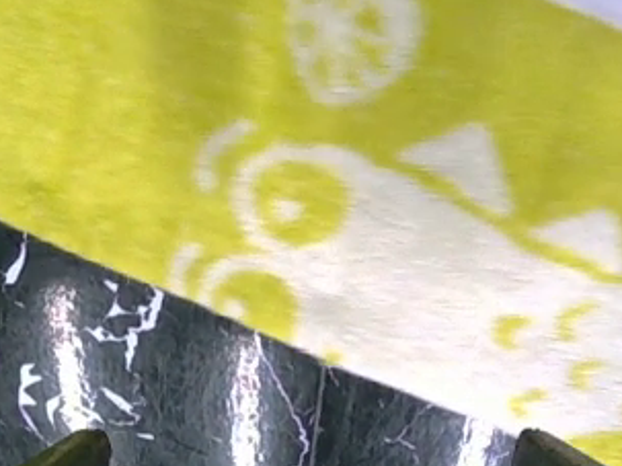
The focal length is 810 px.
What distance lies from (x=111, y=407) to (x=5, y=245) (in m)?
0.07

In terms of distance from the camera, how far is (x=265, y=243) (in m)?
0.21

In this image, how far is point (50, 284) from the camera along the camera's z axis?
0.809 feet

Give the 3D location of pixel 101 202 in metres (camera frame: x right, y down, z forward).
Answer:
(-0.056, -0.008, 0.217)

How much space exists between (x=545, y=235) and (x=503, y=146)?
2.4cm

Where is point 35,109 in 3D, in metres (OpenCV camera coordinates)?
(-0.069, -0.031, 0.209)

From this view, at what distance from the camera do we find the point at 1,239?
24.3 centimetres

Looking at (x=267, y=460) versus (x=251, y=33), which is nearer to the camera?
(x=251, y=33)

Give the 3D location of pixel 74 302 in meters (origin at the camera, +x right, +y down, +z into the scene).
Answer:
(-0.073, 0.022, 0.248)

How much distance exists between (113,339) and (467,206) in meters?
0.12

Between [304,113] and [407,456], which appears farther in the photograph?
[407,456]

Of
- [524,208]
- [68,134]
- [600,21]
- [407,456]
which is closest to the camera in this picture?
[600,21]

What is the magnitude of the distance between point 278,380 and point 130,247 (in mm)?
60

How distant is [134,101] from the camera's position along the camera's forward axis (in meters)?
0.20

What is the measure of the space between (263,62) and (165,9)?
0.080 feet

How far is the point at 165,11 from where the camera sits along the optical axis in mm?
186

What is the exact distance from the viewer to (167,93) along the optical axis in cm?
19.6

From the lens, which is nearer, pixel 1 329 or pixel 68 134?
pixel 68 134

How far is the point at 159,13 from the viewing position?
186mm

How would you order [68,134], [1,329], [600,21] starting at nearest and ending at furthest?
[600,21] → [68,134] → [1,329]

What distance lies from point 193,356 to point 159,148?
7.2 cm

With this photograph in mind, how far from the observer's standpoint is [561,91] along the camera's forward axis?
0.568 ft

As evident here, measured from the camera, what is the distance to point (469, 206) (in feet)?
0.62
